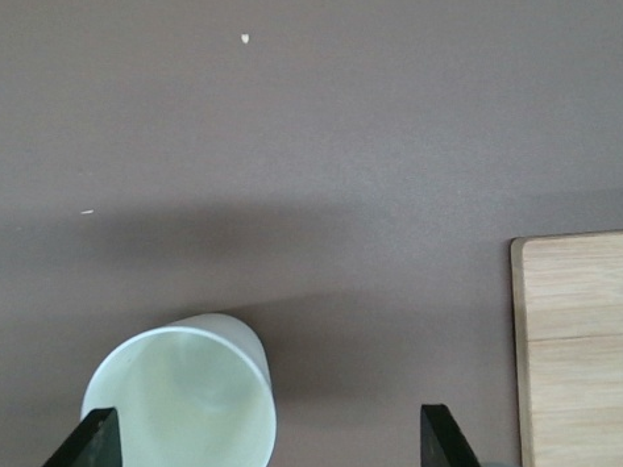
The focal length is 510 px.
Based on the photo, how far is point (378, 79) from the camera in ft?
0.891

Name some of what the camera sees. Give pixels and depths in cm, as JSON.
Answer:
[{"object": "wooden board", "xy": [595, 345], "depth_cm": 26.1}]

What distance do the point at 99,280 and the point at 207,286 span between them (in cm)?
5.9

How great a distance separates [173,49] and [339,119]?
0.097 m

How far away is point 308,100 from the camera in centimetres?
27.2

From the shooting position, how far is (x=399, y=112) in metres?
0.272

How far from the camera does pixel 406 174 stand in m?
0.273

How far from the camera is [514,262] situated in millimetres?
268

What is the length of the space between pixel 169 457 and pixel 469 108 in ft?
0.747

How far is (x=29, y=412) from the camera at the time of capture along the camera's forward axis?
0.901 feet

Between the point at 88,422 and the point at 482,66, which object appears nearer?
the point at 88,422

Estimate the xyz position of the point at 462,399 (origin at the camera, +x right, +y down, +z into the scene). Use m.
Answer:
(0.082, 0.090, 0.277)

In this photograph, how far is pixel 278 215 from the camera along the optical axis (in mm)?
273

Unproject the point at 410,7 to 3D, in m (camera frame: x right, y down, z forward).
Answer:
(0.053, -0.121, 0.271)

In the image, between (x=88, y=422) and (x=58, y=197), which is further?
(x=58, y=197)

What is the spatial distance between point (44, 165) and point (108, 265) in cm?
6.4

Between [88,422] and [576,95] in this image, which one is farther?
[576,95]

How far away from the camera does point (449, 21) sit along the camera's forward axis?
0.271 m
